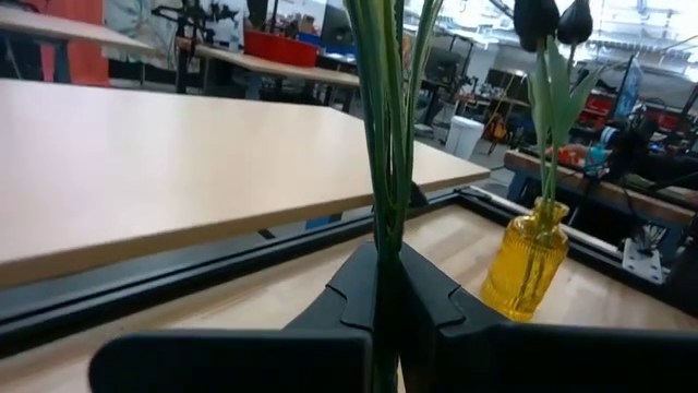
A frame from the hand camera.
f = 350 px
- camera range to the spot at x=404, y=162: 86 millimeters
- the spot at x=469, y=287 camera range: 423 millimeters
- the spot at x=254, y=59 depth (from camera): 2702 millimeters
- estimated depth of the spot at x=63, y=215: 367 millimeters
- farther target (the spot at x=204, y=149, the spot at x=626, y=33): the spot at x=626, y=33
- camera range to the spot at x=190, y=25: 3216 millimeters
- dist the spot at x=404, y=162 to the spot at x=204, y=149: 647 millimeters
